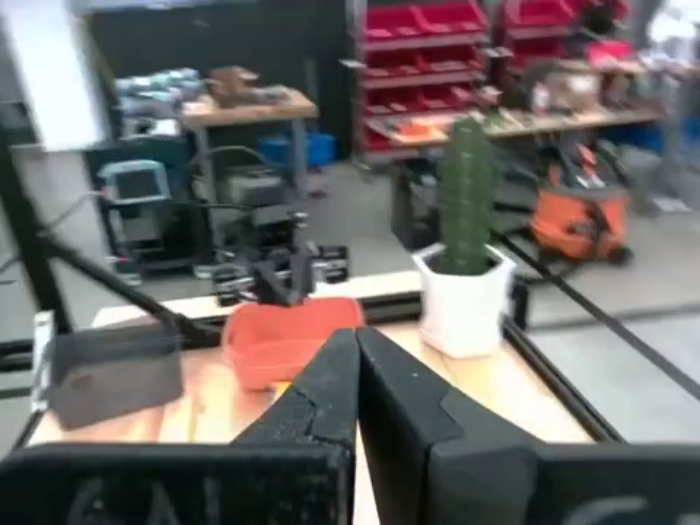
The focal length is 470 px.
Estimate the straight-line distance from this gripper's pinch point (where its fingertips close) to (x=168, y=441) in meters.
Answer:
0.564

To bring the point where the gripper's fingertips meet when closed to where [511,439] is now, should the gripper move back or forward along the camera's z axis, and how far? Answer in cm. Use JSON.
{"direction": "back", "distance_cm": 5.1}

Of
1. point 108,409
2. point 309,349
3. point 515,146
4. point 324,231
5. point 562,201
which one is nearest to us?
point 108,409

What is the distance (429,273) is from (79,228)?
313.4 centimetres

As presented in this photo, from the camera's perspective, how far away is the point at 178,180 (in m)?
2.287

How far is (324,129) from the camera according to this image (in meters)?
3.736

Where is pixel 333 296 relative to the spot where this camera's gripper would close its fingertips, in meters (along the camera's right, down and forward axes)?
(-0.028, 0.034, 0.619)

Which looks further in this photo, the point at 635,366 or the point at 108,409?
the point at 635,366

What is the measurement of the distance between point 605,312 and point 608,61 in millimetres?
1545

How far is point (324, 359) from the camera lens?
86 millimetres

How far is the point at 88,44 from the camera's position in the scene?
3083 millimetres

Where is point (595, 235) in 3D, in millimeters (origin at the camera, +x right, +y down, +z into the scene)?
(1252, -138, 2534)

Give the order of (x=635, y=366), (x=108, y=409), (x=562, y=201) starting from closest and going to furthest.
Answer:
(x=108, y=409), (x=635, y=366), (x=562, y=201)

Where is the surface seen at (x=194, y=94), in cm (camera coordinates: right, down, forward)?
(-77.0, -83.2, 226.0)

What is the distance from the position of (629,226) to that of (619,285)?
2.655ft

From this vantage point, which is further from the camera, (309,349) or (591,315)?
(591,315)

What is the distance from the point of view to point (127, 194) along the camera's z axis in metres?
2.122

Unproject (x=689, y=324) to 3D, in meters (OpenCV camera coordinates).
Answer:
(1.446, 0.267, 2.147)

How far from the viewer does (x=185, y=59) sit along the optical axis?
3232mm

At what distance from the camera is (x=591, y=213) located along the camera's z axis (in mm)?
2545

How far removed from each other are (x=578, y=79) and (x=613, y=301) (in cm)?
125.0

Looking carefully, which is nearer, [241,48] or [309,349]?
[309,349]

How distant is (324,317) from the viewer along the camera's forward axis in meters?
0.744

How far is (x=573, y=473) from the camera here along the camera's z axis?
0.118 feet

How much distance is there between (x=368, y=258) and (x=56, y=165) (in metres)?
2.622

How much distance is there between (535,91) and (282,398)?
316.9cm

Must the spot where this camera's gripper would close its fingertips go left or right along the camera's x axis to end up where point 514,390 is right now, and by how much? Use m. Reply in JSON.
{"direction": "right", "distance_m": 0.215}
